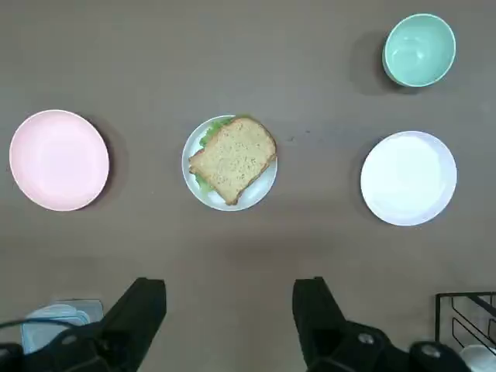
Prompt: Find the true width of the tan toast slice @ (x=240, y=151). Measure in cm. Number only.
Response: 13.9

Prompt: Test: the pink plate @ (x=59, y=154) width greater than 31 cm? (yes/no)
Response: No.

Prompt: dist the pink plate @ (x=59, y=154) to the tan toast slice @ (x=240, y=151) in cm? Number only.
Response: 38.0

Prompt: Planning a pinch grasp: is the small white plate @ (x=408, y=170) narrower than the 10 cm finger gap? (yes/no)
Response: No.

